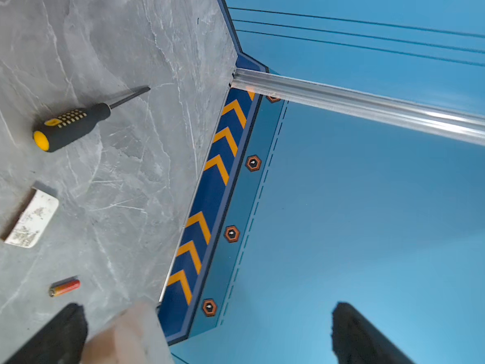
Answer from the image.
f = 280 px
**Question:** Depth reading at the screwdriver? Use inches.
**Answer:** 11.1

**Question:** Is the screwdriver on the left or right of the gripper as seen in the photo?
**Answer:** left

